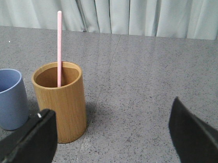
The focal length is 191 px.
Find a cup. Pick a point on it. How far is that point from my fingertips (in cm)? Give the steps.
Where the fingertips would meet: pixel (112, 121), depth ~ 11.7 cm
Cup: pixel (5, 98), depth ~ 33.1 cm
Forward = object depth - fingertip depth = 33.1 - 11.7 = 21.4 cm
Right of the fingertips ~ -17.9 cm
Down from the fingertips ~ 1.9 cm
Total distance = sqrt(forward**2 + right**2 + down**2) = sqrt(21.4**2 + (-17.9)**2 + 1.9**2) = 28.0 cm
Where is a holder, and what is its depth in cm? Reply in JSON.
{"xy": [61, 108], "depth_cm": 31.1}
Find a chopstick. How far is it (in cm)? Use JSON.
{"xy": [59, 45], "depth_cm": 33.2}
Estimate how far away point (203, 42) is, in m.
0.70
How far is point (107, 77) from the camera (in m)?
0.53
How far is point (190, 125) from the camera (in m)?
0.09
